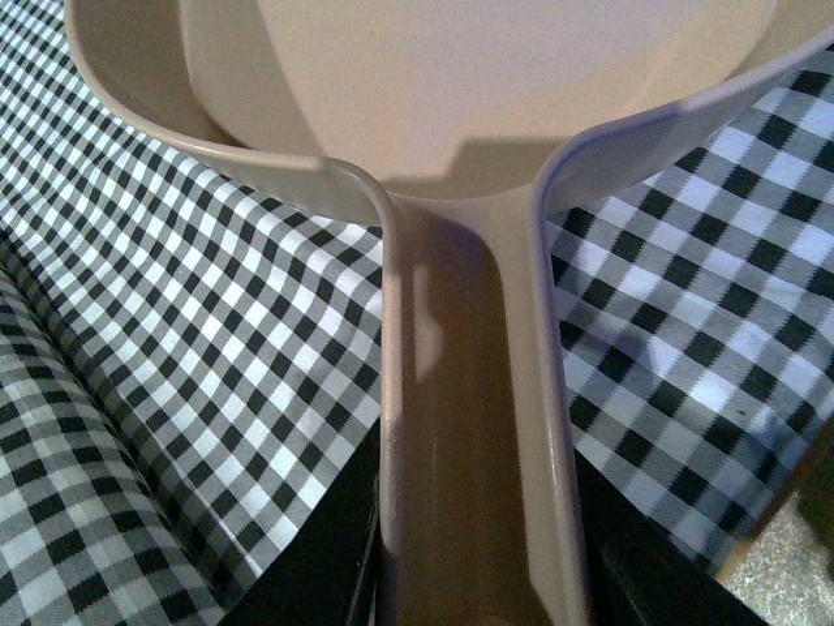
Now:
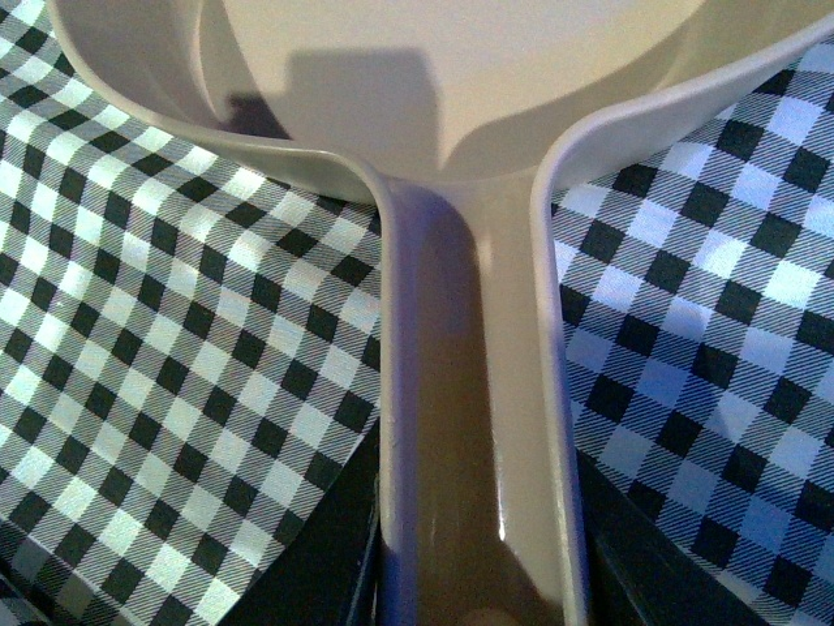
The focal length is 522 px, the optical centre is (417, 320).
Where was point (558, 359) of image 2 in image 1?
moved
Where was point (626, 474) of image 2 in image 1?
hidden
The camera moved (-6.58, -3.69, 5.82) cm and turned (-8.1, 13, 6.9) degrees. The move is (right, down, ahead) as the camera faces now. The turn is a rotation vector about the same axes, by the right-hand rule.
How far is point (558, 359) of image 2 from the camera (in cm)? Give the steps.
Match in image 1: it moved, so can't triangulate
Estimated depth ~ 8.4 cm
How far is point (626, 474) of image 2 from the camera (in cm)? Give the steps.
Match in image 1: hidden, so can't triangulate
Estimated depth ~ 13.3 cm
